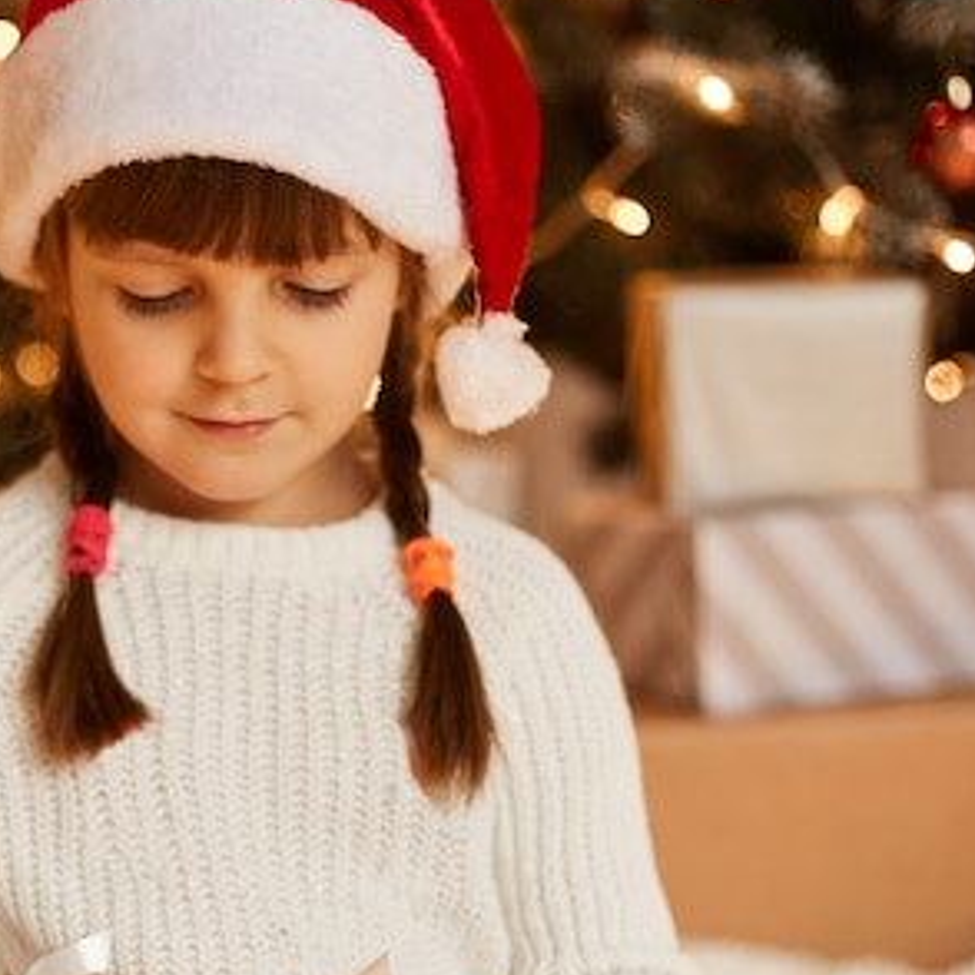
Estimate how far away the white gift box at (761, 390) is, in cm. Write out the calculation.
Edge pixels: (630, 390), (924, 391)
True size ≈ 24.3 cm
Size in pixels = √((924 - 630)² + (391 - 390)²) = 294 px
Focal length ≈ 2510 px
Distance from the camera = focal length × true size / size in pixels = 2510 × 24.3 / 294 = 207.5 cm
